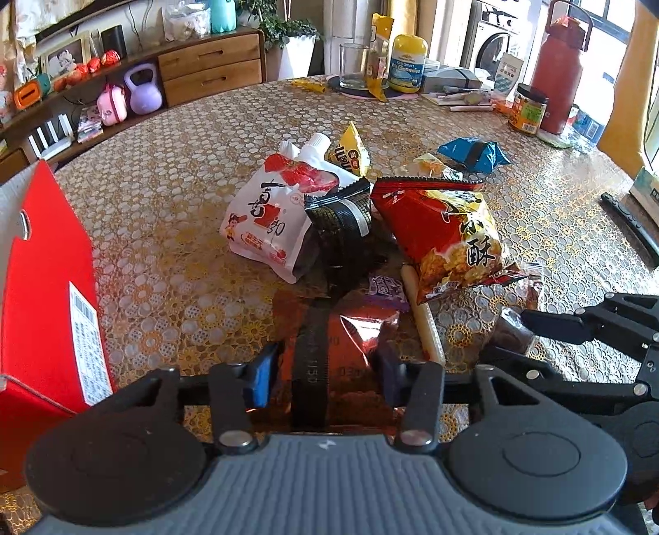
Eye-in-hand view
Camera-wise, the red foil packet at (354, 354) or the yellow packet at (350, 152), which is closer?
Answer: the red foil packet
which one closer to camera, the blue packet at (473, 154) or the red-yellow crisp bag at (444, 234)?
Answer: the red-yellow crisp bag
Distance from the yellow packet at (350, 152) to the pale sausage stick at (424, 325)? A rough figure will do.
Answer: roughly 175 millimeters
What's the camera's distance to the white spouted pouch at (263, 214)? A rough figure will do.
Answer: roughly 209 millimeters
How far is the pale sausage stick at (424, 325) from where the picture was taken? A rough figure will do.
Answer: roughly 191 millimeters
